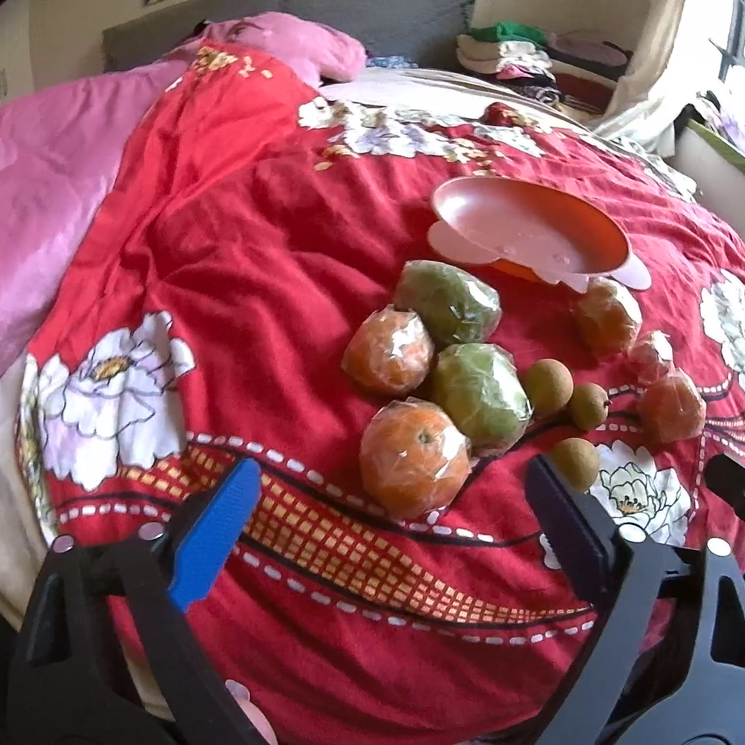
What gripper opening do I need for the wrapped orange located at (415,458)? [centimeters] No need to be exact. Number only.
4
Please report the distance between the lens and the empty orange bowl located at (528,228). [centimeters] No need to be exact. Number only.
25
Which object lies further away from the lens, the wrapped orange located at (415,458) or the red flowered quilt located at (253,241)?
red flowered quilt
